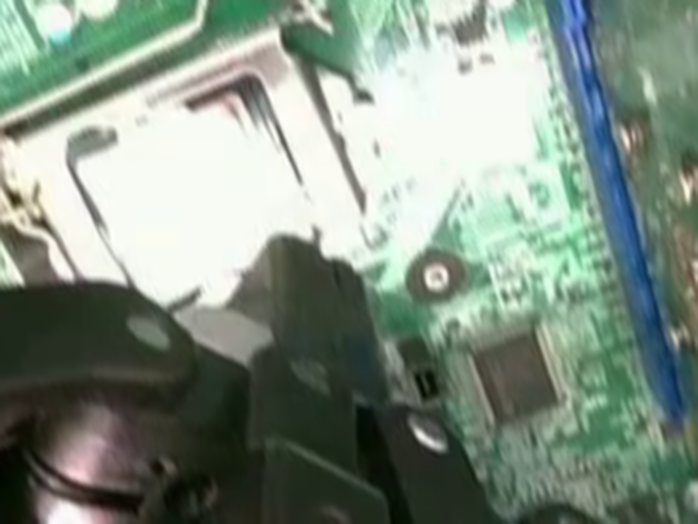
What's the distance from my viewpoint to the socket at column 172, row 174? 0.199m
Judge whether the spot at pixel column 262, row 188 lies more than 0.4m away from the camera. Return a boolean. False
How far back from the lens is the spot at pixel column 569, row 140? 0.213m
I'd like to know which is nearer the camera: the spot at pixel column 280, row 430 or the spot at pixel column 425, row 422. The spot at pixel column 280, row 430
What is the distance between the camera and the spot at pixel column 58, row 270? 0.205m
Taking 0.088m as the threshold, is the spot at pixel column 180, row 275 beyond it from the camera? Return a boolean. True
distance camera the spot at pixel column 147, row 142 0.196m
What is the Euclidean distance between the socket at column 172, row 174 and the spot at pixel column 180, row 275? 0.020m
